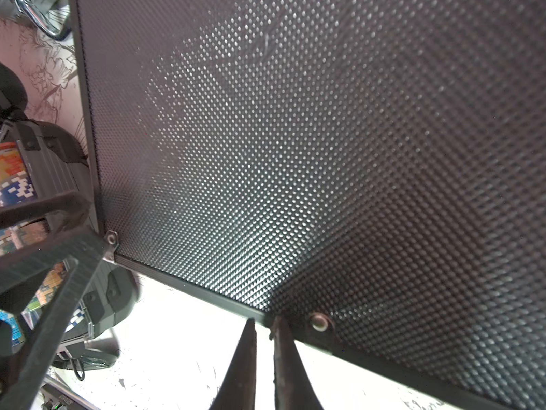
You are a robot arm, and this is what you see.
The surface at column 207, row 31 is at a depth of 8.9 centimetres.
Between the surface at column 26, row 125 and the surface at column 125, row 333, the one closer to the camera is the surface at column 26, row 125.
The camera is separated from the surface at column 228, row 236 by 10.4 centimetres.
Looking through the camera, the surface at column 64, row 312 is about 10.5 centimetres away.
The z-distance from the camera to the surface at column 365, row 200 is 7.7 centimetres.
